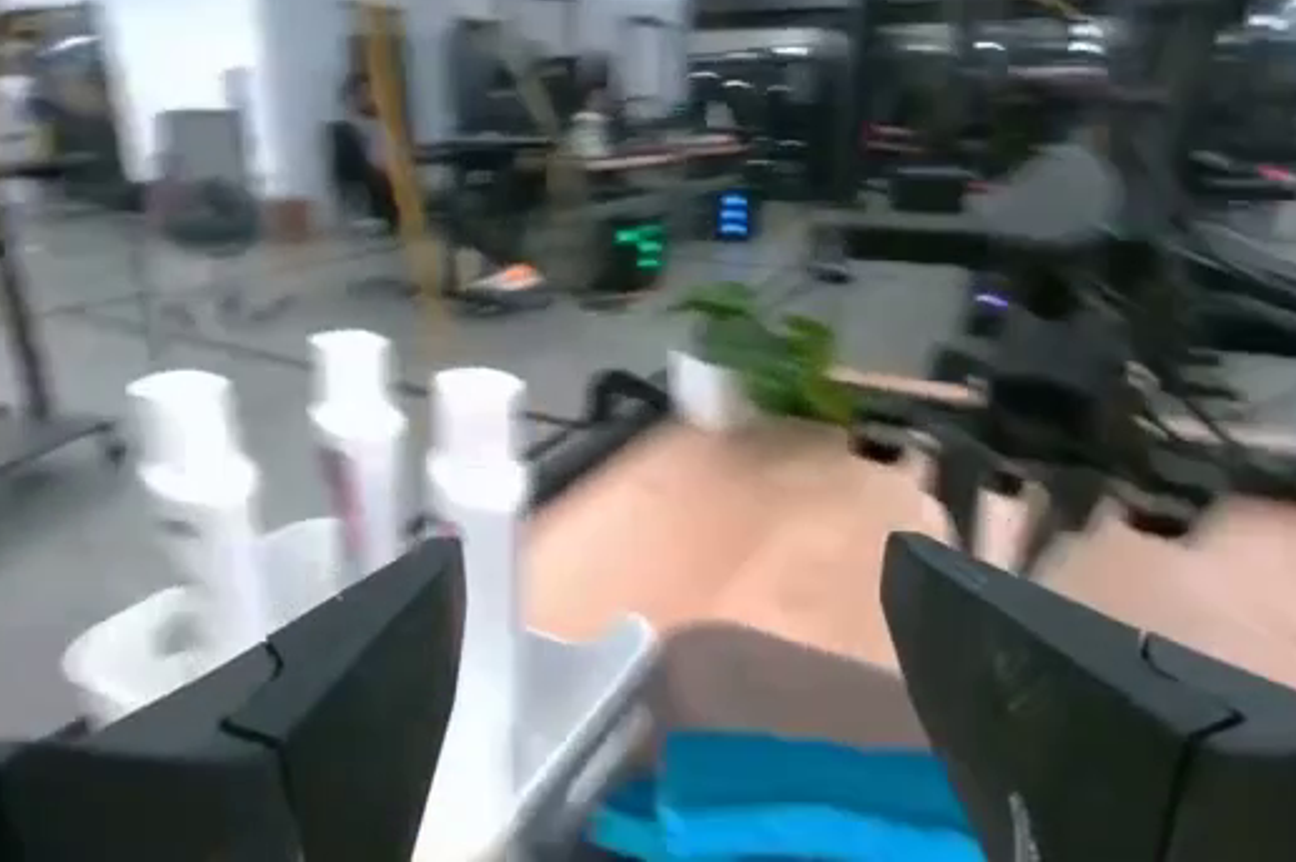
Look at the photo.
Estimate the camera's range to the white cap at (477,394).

About 27.9 centimeters

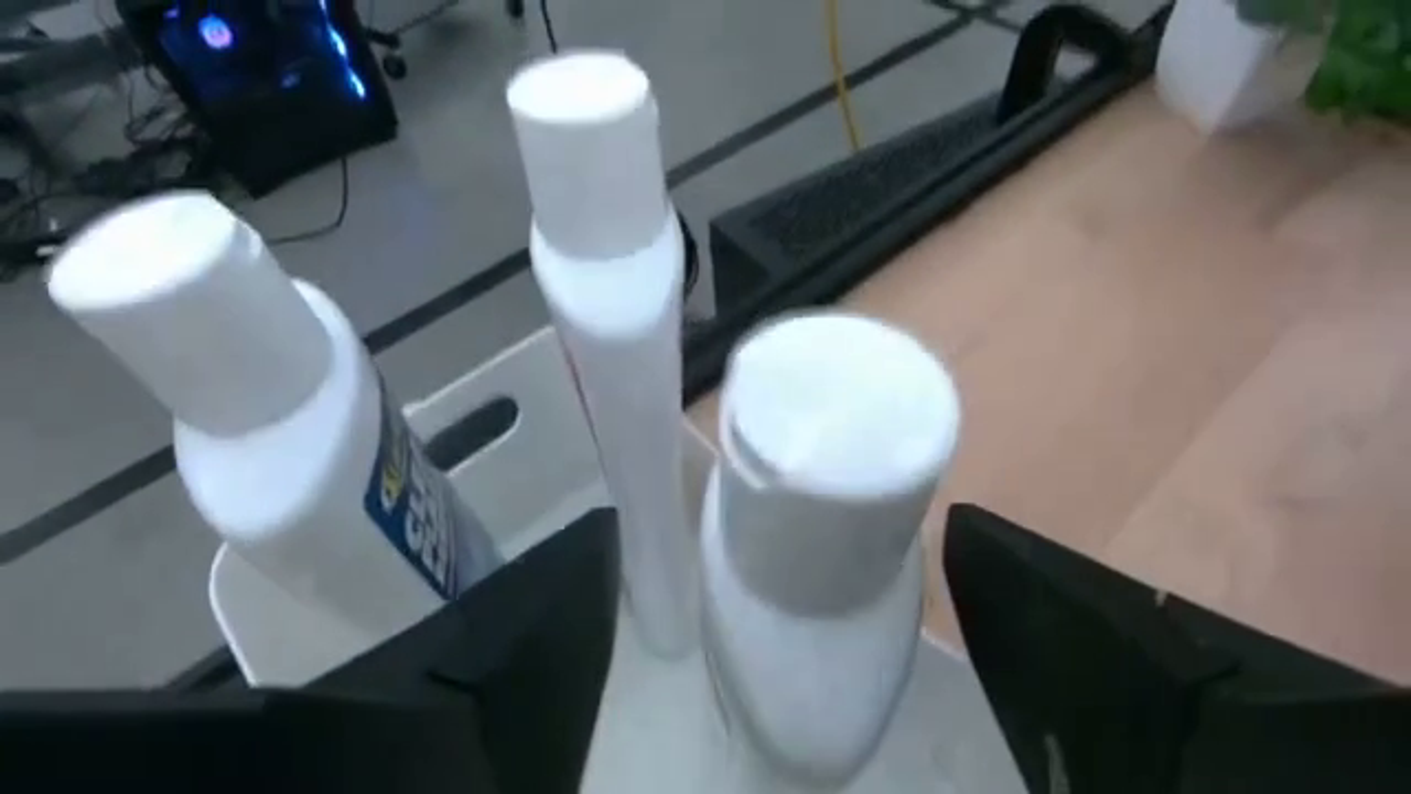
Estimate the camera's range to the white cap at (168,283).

About 9.8 centimeters

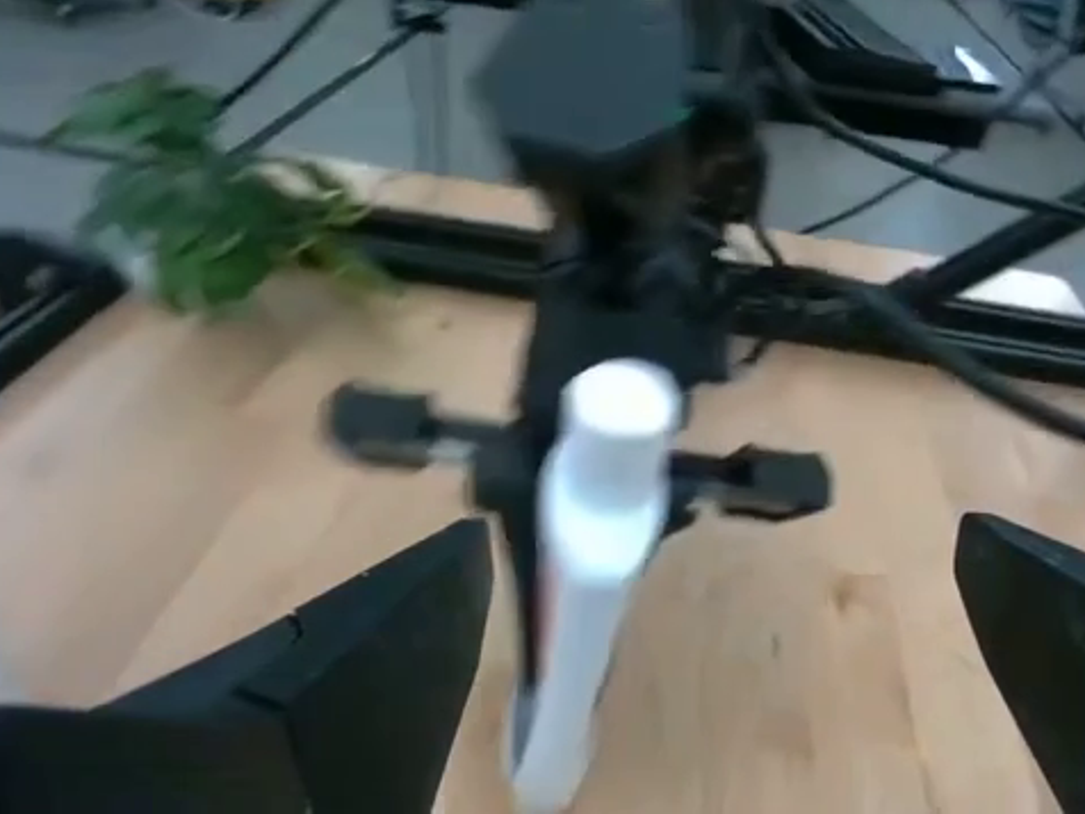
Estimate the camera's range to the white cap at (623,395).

About 17.7 centimeters

